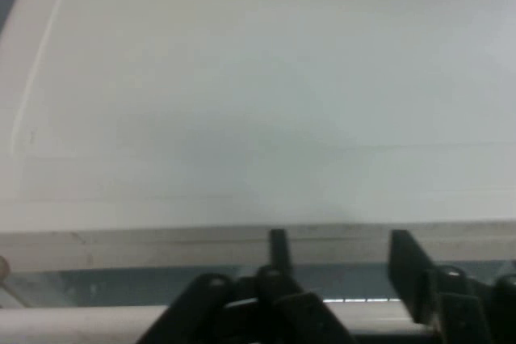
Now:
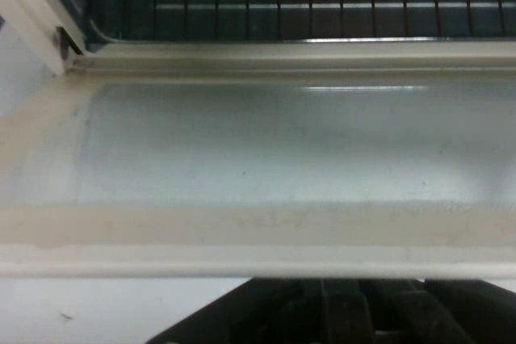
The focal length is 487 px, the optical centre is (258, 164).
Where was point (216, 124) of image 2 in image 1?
out of view
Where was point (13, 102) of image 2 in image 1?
out of view
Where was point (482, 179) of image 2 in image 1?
out of view
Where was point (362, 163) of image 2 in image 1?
out of view
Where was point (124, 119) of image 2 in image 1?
out of view
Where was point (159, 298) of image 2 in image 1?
out of view
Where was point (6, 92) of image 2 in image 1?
out of view
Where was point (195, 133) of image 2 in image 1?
out of view
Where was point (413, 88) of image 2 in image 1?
out of view
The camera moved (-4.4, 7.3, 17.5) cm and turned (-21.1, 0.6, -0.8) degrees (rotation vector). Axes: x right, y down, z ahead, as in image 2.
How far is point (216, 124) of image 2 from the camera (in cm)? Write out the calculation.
Match in image 1: out of view, so can't triangulate
Depth ~ 39.0 cm
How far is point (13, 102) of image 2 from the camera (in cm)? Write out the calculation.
Match in image 1: out of view, so can't triangulate
Depth ~ 39.8 cm
